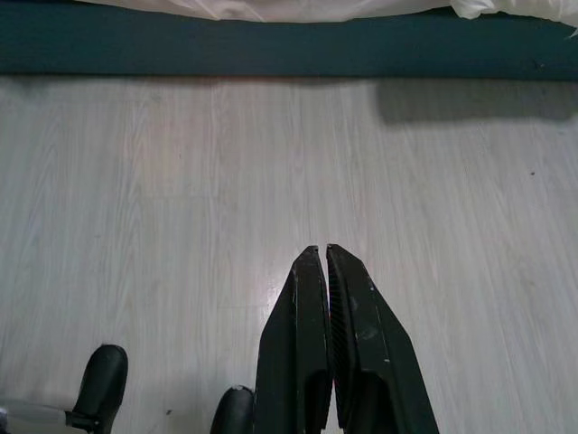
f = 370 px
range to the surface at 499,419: 63.0 cm.
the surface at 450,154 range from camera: 82.1 cm.
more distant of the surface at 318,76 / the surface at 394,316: The surface at 318,76.
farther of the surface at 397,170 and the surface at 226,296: The surface at 397,170.
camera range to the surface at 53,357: 61.8 cm.
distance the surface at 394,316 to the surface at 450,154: 83.0 cm.
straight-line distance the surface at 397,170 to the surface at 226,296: 44.6 cm.
